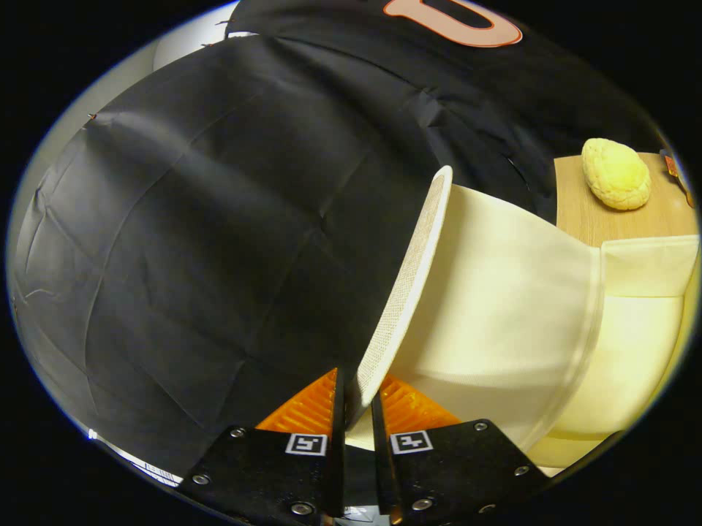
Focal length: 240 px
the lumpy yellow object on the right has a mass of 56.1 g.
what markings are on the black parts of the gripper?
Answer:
each side has a small black-and-white square marker on it.
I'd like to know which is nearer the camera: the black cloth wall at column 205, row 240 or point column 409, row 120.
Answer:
The black cloth wall at column 205, row 240
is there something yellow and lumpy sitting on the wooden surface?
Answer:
yes, there is
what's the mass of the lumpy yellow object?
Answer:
56.1 g
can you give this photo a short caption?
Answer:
a gripper with orange fingers holds the edge of a cream fabric item in front of a black sheet.
